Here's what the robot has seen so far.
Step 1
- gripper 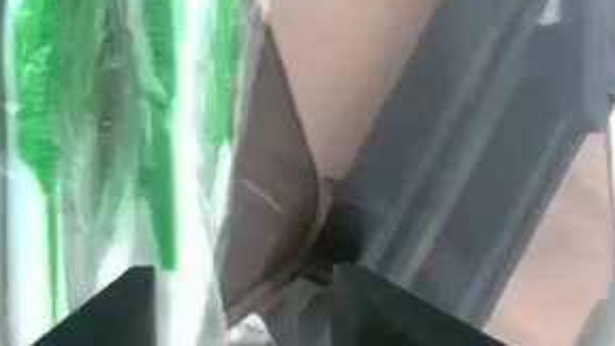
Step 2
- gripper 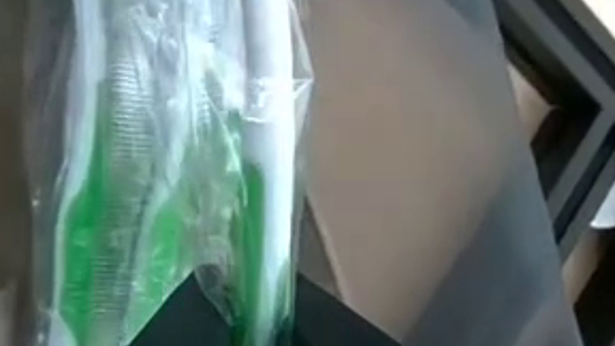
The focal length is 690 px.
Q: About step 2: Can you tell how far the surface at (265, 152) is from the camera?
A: Maybe 9.4 cm.
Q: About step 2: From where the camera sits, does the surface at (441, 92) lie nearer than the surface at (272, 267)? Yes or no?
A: No
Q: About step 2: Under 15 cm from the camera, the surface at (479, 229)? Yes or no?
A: No
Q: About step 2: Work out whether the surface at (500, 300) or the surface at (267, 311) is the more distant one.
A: That's the surface at (500, 300).
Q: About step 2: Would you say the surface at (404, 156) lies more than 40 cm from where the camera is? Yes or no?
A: No
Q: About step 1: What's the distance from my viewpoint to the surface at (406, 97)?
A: 21.3 cm, roughly.
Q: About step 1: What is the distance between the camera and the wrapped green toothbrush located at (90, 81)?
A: It's 11.1 cm away.
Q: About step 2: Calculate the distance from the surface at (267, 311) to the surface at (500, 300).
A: Estimated: 16.7 cm.
